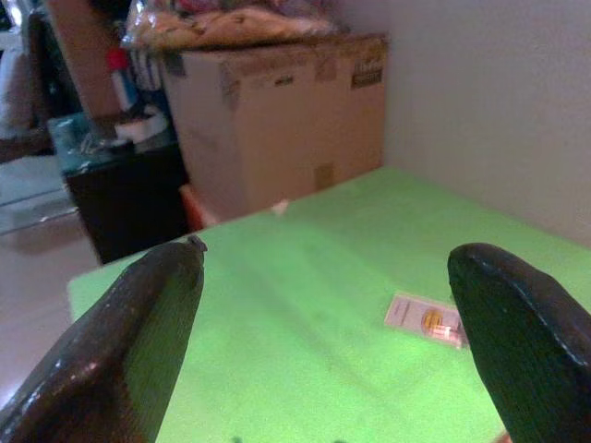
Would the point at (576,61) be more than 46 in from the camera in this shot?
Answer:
nope
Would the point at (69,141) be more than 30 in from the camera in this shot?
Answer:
yep
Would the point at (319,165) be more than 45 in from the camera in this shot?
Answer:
nope
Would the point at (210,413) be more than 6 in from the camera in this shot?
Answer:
yep
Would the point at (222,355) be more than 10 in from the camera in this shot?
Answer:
yep
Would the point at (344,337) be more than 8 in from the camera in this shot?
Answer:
yep
